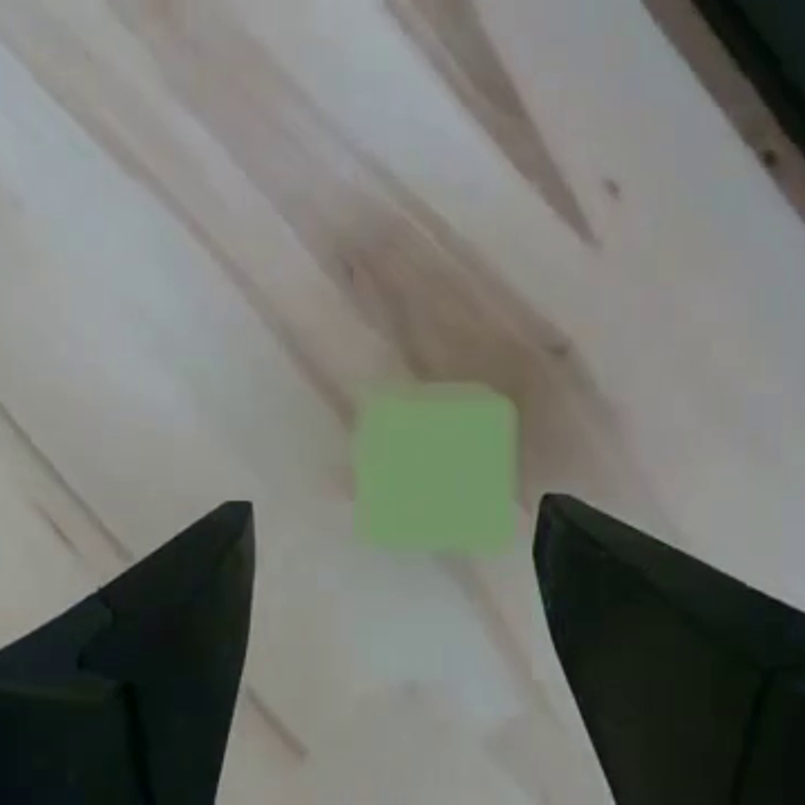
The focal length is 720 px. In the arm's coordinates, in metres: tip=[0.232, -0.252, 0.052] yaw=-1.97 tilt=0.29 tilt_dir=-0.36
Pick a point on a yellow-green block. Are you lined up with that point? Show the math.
Yellow-green block: at (434, 450)
Going straight down, the gripper lands at: (386, 496)
Offset right in the image ≈ 0.010 m
Offset up in the image ≈ 0.008 m
Image right, in the arm's axes = (cos(yaw), sin(yaw)) = (cos(-1.97), sin(-1.97)) = (-0.389, -0.921)
Image up, in the arm's axes = (-sin(yaw), cos(yaw)) = (0.921, -0.389)
Move = offset right · image right + offset up · image up = 0.010 · (-0.389, -0.921) + 0.008 · (0.921, -0.389) = (0.003, -0.012) m
Goal = tip + move = (0.232, -0.252) + (0.003, -0.012) = (0.235, -0.264) m
Distance to move = √(0.003² + (-0.012)²) = 0.012 m
Lined up (within 0.02 m)? 0.012 < 0.02, so yes
